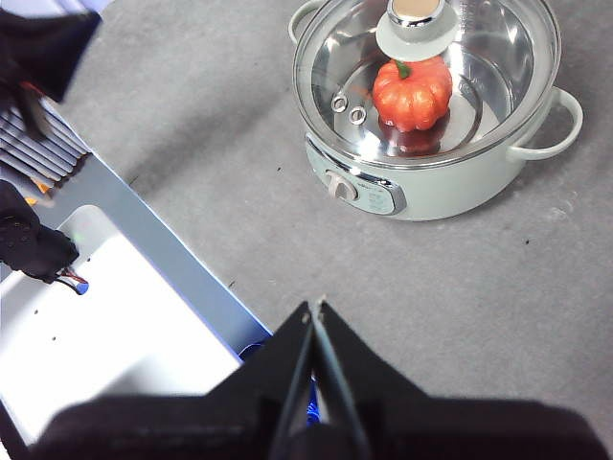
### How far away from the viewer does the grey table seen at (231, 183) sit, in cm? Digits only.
56.5

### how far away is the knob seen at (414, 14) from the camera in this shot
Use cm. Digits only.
34.8

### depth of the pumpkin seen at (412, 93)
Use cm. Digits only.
42.4

